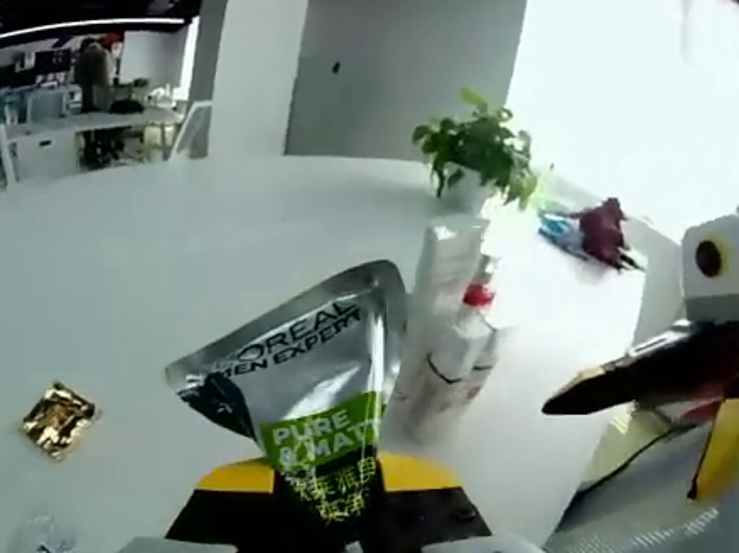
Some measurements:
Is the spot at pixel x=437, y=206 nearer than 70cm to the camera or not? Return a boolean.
False
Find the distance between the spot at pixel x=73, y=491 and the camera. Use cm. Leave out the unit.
15.4
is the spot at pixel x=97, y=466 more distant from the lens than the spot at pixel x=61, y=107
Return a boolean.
False
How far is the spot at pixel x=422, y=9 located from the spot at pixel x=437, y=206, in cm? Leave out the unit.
253.2
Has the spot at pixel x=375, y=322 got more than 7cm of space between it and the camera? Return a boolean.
True
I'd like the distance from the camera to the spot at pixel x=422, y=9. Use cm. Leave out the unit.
241.2
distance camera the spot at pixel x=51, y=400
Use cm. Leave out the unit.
20.7
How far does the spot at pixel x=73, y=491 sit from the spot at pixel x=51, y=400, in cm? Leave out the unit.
9.9
